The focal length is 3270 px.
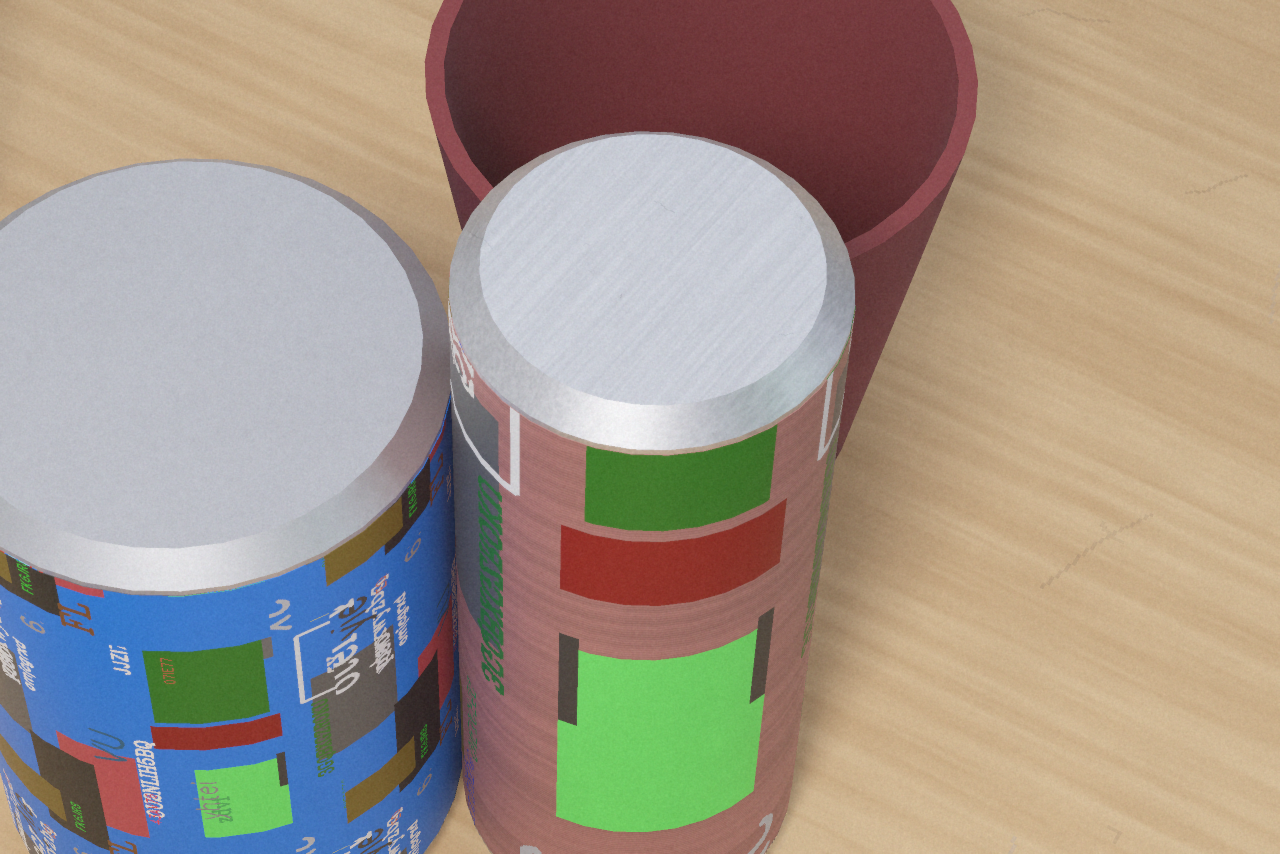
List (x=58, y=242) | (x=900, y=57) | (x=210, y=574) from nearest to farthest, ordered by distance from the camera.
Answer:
(x=210, y=574), (x=58, y=242), (x=900, y=57)

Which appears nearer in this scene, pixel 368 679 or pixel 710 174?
pixel 710 174

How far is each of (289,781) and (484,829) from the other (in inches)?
2.12

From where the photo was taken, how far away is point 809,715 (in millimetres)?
539

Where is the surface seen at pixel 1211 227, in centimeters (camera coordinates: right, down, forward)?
(10.6, -3.7, 60.3)

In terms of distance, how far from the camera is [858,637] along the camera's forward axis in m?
0.548

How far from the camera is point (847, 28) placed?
0.540m

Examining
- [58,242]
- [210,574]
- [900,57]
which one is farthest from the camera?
[900,57]

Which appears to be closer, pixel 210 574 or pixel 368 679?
pixel 210 574

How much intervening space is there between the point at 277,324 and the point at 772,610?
0.079 meters

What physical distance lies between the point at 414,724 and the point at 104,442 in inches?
2.98

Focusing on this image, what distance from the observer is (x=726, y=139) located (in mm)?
568

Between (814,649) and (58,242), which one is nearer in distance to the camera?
(58,242)

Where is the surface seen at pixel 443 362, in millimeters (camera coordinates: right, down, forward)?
(-27, -9, 446)

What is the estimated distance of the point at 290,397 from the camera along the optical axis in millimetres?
438

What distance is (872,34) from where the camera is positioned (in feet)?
1.759

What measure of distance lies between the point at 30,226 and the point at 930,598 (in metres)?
0.176

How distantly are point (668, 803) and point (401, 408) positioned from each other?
8.2 cm

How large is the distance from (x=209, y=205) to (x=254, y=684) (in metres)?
0.068

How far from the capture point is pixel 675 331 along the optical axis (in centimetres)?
41.6

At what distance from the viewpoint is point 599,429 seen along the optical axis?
410mm

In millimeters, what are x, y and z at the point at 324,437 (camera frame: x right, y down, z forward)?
(-42, 1, 434)

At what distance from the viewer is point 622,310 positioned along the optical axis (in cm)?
41.8
